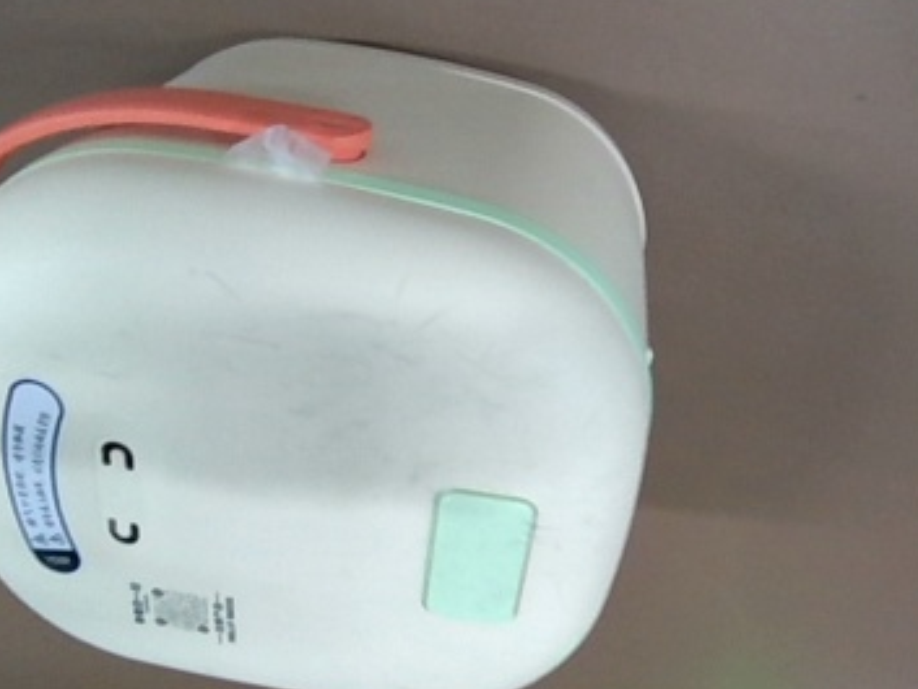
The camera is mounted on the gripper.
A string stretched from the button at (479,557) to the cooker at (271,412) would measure 7 centimeters.
